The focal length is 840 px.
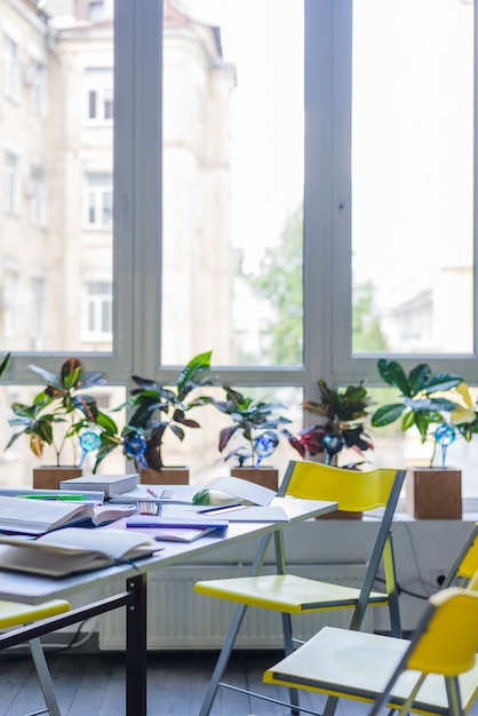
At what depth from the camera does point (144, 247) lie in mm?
3766

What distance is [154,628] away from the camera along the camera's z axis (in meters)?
3.34

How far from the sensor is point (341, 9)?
3760mm

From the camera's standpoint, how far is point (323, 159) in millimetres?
3775

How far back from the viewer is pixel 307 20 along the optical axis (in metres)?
3.78

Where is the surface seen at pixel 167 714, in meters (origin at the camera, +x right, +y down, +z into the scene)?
(-0.25, 1.23, 2.90)

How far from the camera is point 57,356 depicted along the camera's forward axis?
12.3ft

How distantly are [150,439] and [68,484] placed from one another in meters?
1.07

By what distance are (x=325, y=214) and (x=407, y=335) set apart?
664 mm

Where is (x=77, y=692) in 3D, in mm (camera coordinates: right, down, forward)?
(-592, 1224, 3080)

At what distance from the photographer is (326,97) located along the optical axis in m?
3.77

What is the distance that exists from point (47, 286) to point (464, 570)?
7.46ft

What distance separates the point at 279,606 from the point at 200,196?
2.08 meters

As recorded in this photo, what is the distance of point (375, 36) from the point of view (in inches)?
150

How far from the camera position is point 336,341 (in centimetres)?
378

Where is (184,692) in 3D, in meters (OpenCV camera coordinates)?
(-0.20, 1.23, 3.09)

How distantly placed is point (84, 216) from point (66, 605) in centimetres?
202

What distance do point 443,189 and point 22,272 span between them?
1.94 meters
